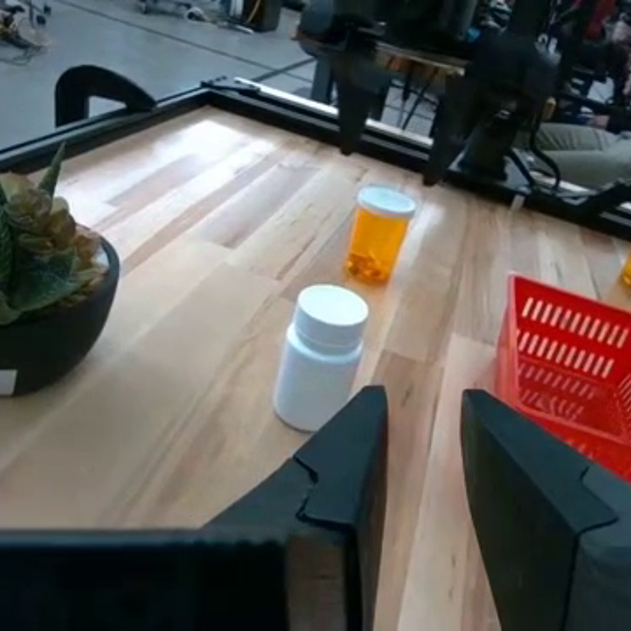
Would the white bottle near [323, 351] need a longer hook than the white cap near [384, 202] to pull it in to the camera?
no
After turning this image 90 degrees to the right, is the red basket near [591, 377] in the bottom or top half?
bottom
To make the white cap near [384, 202] as far from the camera as the white bottle near [323, 351], which way would the white cap near [384, 202] need to move, toward the camera or away from the camera?
toward the camera
Poking the red basket near [591, 377] so it moves away from the image's vertical centre line: left or right side?
left
